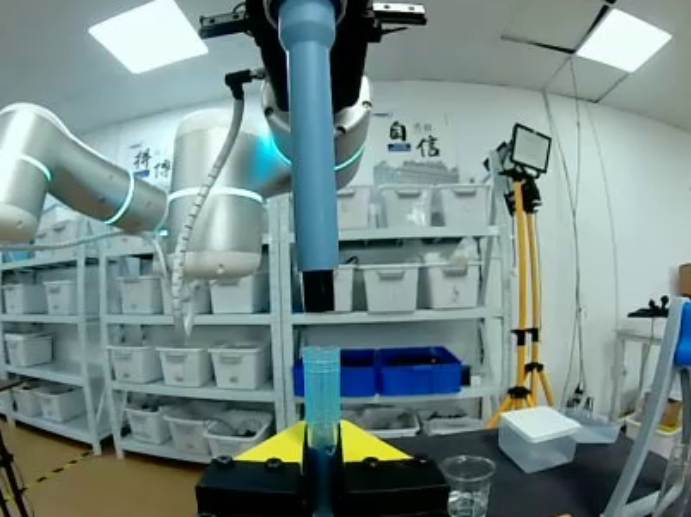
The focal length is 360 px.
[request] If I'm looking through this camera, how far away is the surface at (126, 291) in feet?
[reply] 6.4 feet
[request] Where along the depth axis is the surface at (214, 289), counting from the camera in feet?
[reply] 6.2 feet
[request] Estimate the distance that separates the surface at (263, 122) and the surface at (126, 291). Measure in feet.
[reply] 5.0 feet
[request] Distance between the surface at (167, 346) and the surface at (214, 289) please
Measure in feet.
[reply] 2.6 feet
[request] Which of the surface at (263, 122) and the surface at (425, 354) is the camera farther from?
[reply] The surface at (263, 122)
